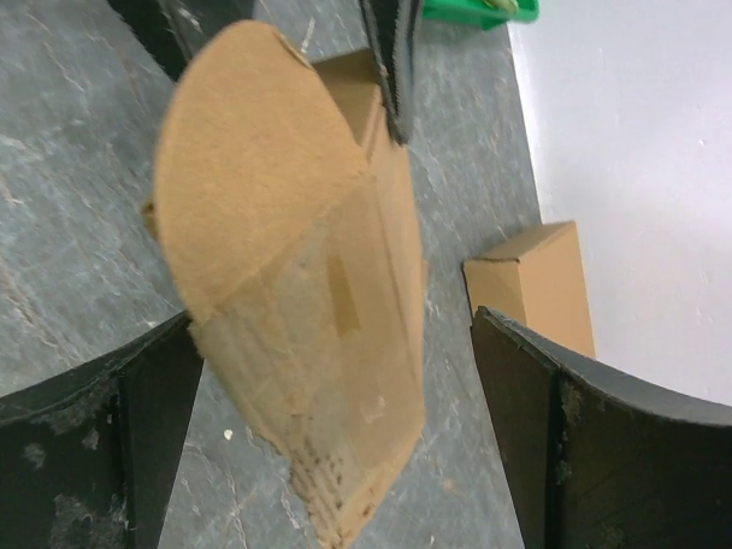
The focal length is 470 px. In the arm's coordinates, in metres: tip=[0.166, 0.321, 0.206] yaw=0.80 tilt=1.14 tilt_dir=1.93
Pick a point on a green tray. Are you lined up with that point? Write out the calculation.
Green tray: pixel (444, 6)
Going straight down, the gripper lands at: (337, 318)
Gap right in the picture ≈ 0.253 m
Gap up in the picture ≈ 0.278 m
Picture right, in the arm's axes = (cos(yaw), sin(yaw)) = (cos(0.80), sin(0.80)) = (0.697, 0.717)
Picture up, in the arm's axes = (-sin(yaw), cos(yaw)) = (-0.717, 0.697)
Move = gap right × picture right + gap up × picture up = 0.253 × (0.697, 0.717) + 0.278 × (-0.717, 0.697) = (-0.023, 0.375) m
Goal = tip + move = (0.166, 0.321) + (-0.023, 0.375) = (0.143, 0.696) m
Length of the move = √((-0.023)² + 0.375²) = 0.376 m
Lined up (within 0.02 m)? 0.376 ≥ 0.02, so no
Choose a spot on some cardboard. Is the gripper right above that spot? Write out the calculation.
Cardboard: pixel (530, 278)
Going straight down, the gripper lands at: (337, 318)
Gap right in the picture ≈ 0.411 m
Gap up in the picture ≈ 0.029 m
Picture right, in the arm's axes = (cos(yaw), sin(yaw)) = (cos(0.80), sin(0.80)) = (0.697, 0.717)
Picture up, in the arm's axes = (-sin(yaw), cos(yaw)) = (-0.717, 0.697)
Move = gap right × picture right + gap up × picture up = 0.411 × (0.697, 0.717) + 0.029 × (-0.717, 0.697) = (0.266, 0.315) m
Goal = tip + move = (0.166, 0.321) + (0.266, 0.315) = (0.432, 0.636) m
Length of the move = √(0.266² + 0.315²) = 0.412 m
Lined up (within 0.02 m)? 0.412 ≥ 0.02, so no
